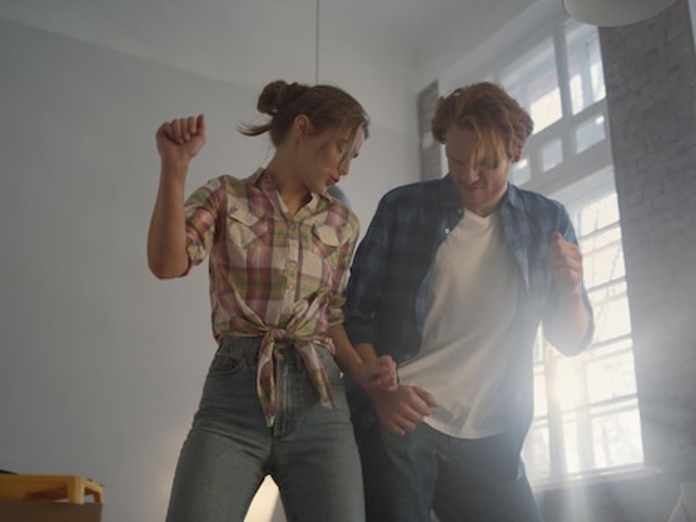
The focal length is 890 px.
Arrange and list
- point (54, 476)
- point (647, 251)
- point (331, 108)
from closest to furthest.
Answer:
point (331, 108)
point (54, 476)
point (647, 251)

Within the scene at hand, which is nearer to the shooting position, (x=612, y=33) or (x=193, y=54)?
(x=612, y=33)

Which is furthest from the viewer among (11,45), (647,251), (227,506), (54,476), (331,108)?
(11,45)

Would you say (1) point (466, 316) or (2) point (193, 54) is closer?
(1) point (466, 316)

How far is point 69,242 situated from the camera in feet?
19.7

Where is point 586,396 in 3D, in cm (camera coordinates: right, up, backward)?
(154, -88, -581)

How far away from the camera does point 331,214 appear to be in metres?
1.73

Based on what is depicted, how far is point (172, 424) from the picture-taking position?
6006mm

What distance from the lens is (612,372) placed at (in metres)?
5.62

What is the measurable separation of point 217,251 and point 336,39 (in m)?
6.34

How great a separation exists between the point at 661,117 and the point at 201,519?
4.61 meters

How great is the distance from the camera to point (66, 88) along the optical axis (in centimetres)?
632

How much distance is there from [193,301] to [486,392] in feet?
15.7

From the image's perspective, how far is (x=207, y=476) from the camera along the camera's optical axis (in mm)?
1405

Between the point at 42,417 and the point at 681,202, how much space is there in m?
4.06

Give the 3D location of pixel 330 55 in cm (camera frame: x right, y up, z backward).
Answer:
(-15, 176, -760)

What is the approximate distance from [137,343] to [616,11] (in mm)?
3908

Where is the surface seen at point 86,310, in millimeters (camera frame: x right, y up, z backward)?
(-1758, -335, -5928)

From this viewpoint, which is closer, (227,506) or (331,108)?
(227,506)

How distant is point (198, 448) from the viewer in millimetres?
1434

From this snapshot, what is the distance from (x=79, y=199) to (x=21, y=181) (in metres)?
0.40

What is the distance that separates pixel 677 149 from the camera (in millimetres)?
5138

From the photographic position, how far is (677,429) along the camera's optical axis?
478 centimetres
